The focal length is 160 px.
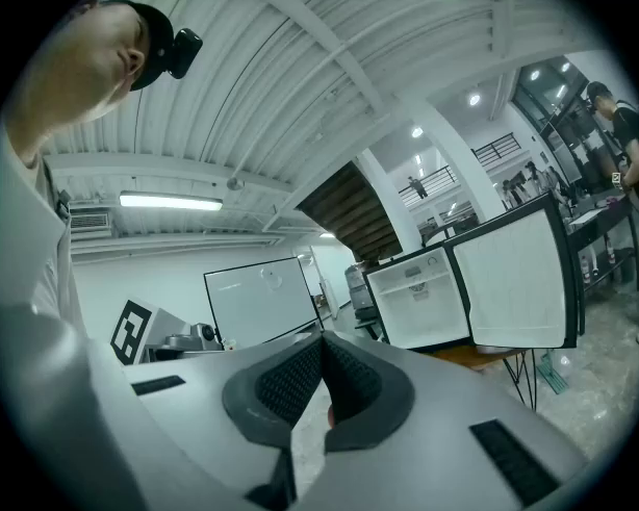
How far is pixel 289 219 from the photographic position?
331.8cm

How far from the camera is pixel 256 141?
4.297 ft

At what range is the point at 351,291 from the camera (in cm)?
309.1

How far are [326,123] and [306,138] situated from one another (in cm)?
31.2

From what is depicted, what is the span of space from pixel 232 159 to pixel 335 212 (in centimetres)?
201.3

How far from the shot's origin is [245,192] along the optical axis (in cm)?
221.2

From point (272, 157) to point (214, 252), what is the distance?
2.052 m

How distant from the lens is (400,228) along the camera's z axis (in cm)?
164.2

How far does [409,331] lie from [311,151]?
7.483 ft

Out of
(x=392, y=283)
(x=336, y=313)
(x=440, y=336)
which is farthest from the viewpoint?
(x=336, y=313)

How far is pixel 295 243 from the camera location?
4294 mm

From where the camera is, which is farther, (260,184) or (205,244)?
(205,244)

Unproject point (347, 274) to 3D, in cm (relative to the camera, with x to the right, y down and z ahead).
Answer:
(56.0, 38.2, 314.2)

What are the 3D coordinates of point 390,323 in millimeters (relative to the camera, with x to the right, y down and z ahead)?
(366, 350, 732)

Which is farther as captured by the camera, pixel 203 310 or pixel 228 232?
pixel 228 232

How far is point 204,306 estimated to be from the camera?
2257mm

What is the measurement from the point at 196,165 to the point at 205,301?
2.098 m

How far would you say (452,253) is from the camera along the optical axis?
0.483m

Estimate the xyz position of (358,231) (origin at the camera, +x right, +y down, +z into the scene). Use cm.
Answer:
(85.9, -52.7, 336.6)

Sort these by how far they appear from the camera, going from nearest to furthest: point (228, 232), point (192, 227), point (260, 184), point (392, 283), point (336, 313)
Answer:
point (392, 283), point (260, 184), point (192, 227), point (228, 232), point (336, 313)

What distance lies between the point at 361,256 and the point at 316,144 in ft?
8.656

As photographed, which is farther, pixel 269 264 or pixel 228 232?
pixel 228 232

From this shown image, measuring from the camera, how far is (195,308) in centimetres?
213.6
